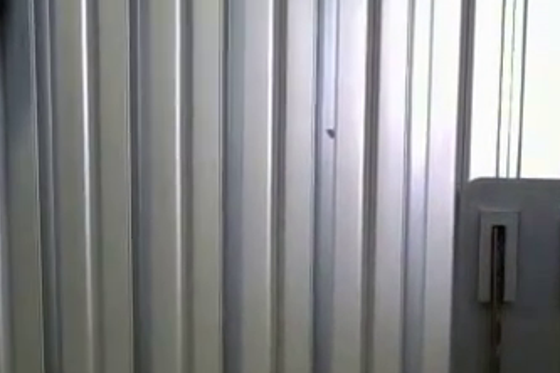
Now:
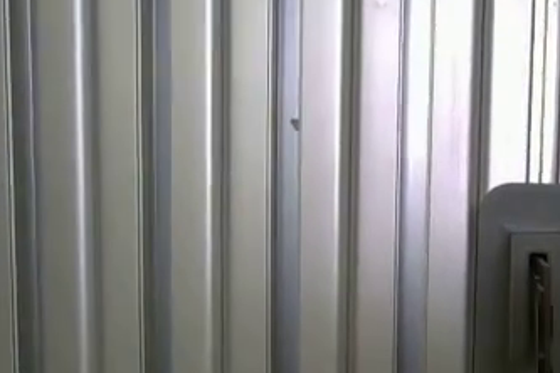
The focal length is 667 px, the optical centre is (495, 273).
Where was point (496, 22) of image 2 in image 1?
[475, 60]
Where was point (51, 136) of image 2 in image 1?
[156, 137]
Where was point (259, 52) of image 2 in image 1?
[306, 79]
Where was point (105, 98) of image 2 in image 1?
[195, 110]
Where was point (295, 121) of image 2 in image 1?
[330, 131]
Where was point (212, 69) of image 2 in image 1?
[272, 91]
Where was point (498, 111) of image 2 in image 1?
[476, 124]
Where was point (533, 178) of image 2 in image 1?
[500, 172]
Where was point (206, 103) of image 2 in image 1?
[267, 115]
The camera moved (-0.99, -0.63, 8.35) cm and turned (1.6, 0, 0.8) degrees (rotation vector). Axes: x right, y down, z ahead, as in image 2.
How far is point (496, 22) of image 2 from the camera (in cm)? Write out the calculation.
In image 1: (475, 60)
Lens distortion: small
With the camera's turn undone = (475, 60) rotated by (-1.6, 0, -0.8) degrees = (472, 81)
Parallax in y = 81 - 22 = 59 px
Pixels from centre = 81 - 273 = -192 px
Depth = (focal length × move down - pixels from centre × move ahead) / parallax = (667 × (-0.63) - (-192) × 8.35) / 59 = (-420.21 - (-1603.2)) / 59 = 1182.99 / 59 = 20.1 cm
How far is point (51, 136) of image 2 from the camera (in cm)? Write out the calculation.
In image 1: (156, 137)
Lens distortion: too large to triangulate
Estimated depth ≈ 20.2 cm
